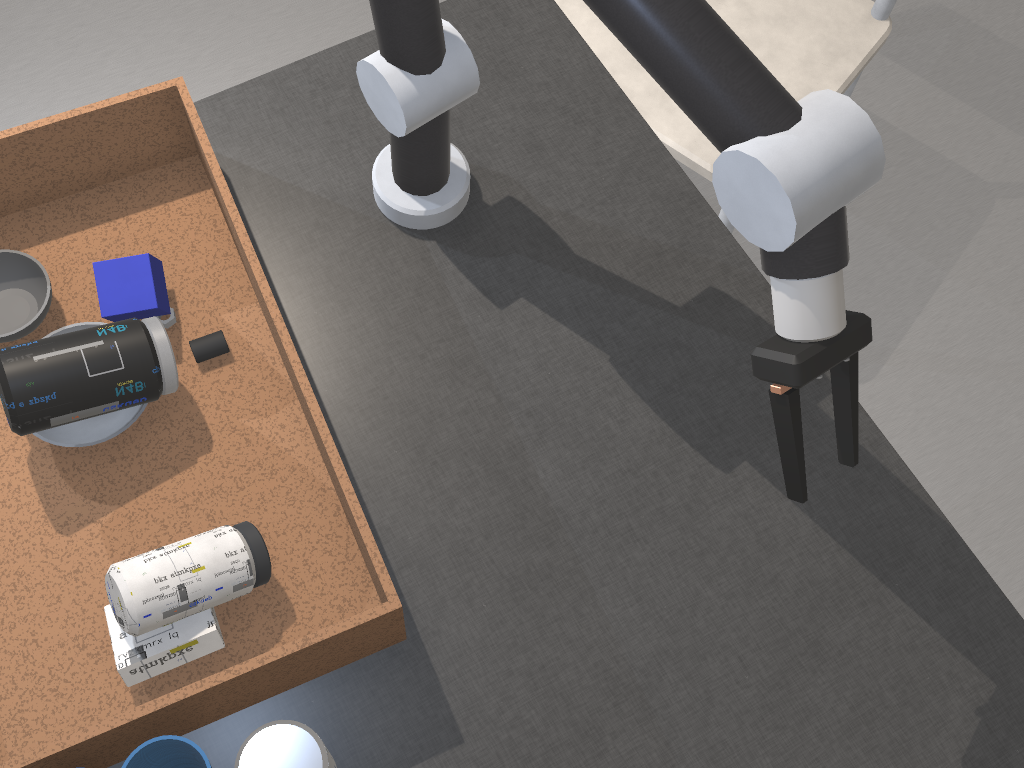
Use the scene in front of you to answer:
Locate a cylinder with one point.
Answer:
[209, 346]

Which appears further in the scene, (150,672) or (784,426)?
(150,672)

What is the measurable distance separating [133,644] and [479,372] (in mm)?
423

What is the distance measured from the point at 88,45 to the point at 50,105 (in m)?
0.151

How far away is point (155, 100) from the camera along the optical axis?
1200mm

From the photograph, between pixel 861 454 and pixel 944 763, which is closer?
pixel 944 763

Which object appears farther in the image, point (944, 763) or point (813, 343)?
point (944, 763)

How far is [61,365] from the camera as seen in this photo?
41.23 inches

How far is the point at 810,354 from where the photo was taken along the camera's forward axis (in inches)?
33.27

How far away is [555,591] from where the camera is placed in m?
1.113

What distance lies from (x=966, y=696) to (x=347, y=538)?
0.598 metres

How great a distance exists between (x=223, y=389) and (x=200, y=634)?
0.874 feet

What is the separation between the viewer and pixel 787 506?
1.162m

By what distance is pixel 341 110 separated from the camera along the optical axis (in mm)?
1339

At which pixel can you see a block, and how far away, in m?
[131,288], 1.147 m

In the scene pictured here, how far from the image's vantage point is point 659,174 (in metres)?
1.324

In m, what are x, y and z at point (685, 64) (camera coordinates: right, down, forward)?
(0.118, -0.218, 0.800)

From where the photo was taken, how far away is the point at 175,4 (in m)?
2.283

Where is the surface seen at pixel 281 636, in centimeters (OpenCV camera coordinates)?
(-21.2, 23.2, 107.9)
